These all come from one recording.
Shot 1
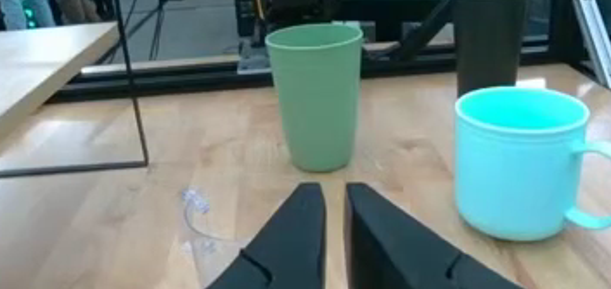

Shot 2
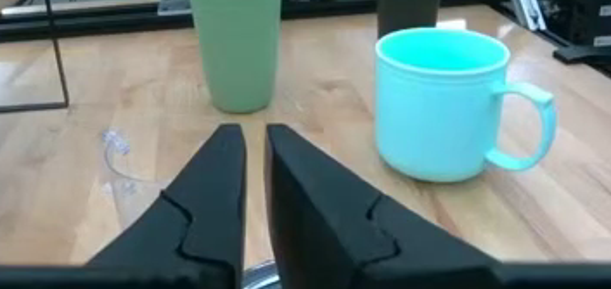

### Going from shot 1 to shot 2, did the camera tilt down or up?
Down.

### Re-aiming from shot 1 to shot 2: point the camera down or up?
Down.

